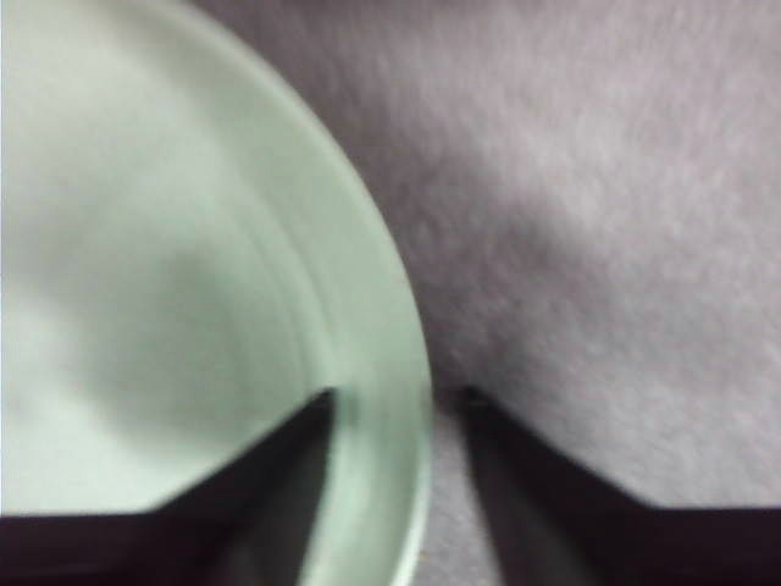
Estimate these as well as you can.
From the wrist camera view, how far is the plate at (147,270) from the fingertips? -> 7.3 cm
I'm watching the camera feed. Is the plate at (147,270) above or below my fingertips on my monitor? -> above
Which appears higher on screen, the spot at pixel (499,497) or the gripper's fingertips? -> the gripper's fingertips
